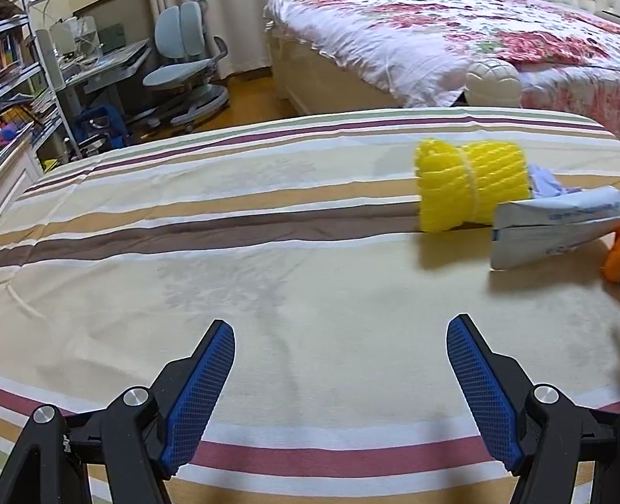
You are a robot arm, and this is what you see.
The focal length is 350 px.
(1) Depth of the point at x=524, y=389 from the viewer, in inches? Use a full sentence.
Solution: The camera is separated from the point at x=524, y=389 by 2.8 in.
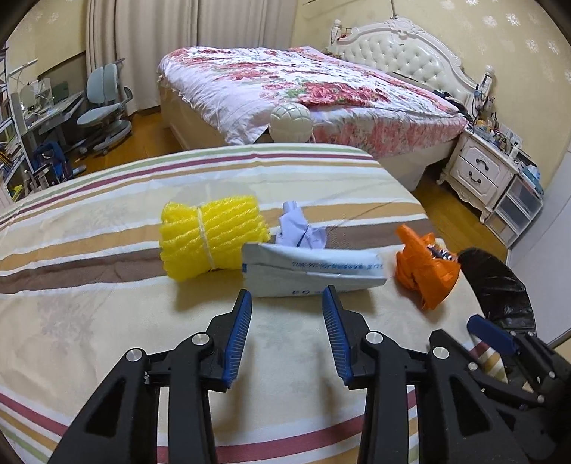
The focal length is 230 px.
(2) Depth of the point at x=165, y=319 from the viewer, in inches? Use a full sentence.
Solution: The camera is separated from the point at x=165, y=319 by 5.2 in.
